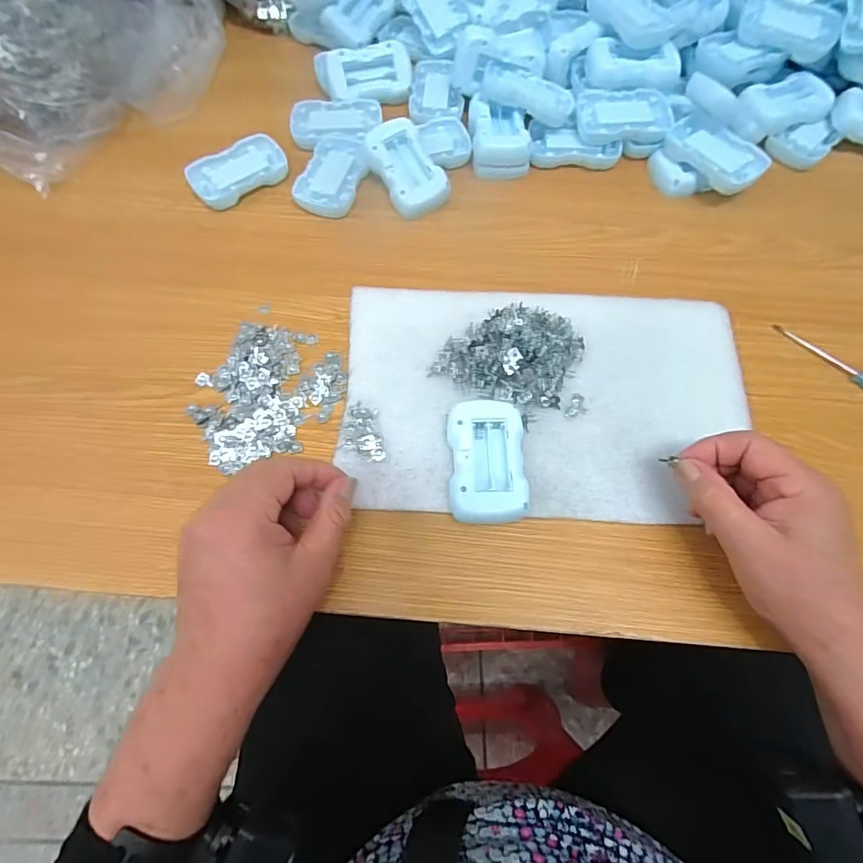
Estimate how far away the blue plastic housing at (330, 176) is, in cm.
44.3
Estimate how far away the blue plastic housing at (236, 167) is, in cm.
44.6
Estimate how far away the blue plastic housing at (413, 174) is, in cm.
43.1
